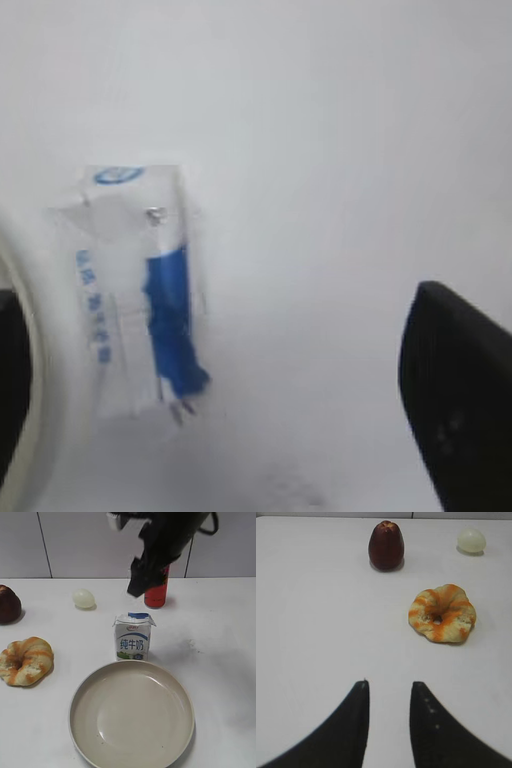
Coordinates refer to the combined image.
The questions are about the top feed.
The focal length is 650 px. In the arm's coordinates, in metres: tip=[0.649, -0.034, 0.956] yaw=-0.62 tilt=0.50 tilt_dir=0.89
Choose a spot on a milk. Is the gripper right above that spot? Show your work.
Milk: pixel (136, 294)
Spot straight below the gripper: (200, 287)
Offset right in the picture ~ -0.028 m
Offset up in the picture ~ -0.003 m
Picture right, in the arm's axes = (cos(yaw), sin(yaw)) = (cos(-0.62), sin(-0.62)) = (0.814, -0.581)
Picture up, in the arm's axes = (-sin(yaw), cos(yaw)) = (0.581, 0.814)
Move = offset right * picture right + offset up * picture up = -0.028 * (0.814, -0.581) + (-0.003) * (0.581, 0.814) = (-0.025, 0.014) m
Target = tip + move = (0.649, -0.034) + (-0.025, 0.014) = (0.624, -0.020) m
Distance to move = sqrt((-0.025)**2 + 0.014**2) = 0.029 m
Lined up (within 0.02 m)? 0.029 >= 0.02, so no
